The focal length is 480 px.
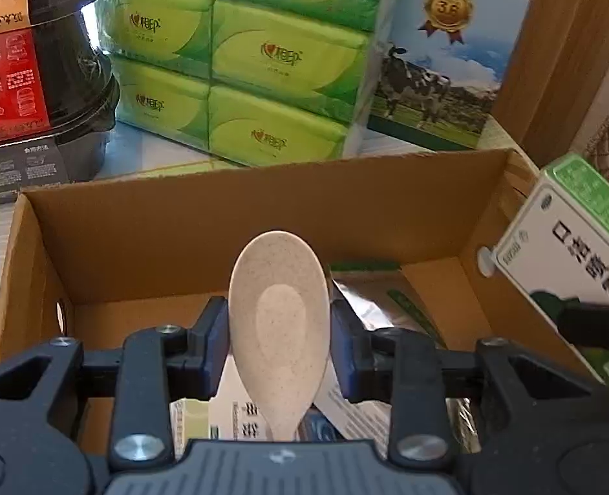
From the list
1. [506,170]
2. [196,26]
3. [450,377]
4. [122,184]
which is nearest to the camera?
[450,377]

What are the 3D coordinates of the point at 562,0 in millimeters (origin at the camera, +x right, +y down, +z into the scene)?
(414, -371, 605)

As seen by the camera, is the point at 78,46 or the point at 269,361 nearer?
the point at 269,361

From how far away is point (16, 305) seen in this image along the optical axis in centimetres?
21.3

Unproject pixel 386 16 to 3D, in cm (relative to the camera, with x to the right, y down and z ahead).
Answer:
(6.7, -18.1, 34.8)

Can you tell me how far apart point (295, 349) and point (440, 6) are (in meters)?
0.371

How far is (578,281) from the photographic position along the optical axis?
0.540 ft

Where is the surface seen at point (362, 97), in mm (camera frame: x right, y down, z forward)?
(49, -124, 385)

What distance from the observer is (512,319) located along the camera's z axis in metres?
0.350

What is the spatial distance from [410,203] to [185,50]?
0.228 meters

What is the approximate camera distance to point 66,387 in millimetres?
78

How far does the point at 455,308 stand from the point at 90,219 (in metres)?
0.290

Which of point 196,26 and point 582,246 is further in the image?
point 196,26

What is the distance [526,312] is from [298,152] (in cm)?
23.2

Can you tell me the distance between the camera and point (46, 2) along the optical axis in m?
0.271

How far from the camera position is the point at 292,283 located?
0.156m

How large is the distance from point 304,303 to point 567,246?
0.102 m

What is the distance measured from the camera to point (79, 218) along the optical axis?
0.269 meters

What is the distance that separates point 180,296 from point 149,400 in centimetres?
29.6

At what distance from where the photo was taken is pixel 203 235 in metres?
0.310

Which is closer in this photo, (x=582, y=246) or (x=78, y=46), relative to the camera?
(x=582, y=246)

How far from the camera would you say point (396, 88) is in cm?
47.2

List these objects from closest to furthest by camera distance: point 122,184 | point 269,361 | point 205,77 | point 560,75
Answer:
point 269,361 < point 122,184 < point 205,77 < point 560,75
